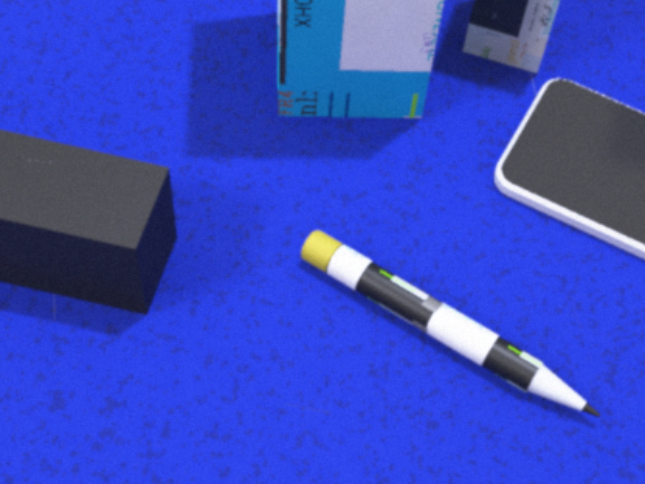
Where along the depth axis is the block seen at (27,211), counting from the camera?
Around 41.5 centimeters

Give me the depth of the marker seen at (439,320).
Around 43.8 centimeters

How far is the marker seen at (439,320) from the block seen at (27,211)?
Around 16.6 centimeters

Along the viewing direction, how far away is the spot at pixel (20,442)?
Around 41.7 centimeters

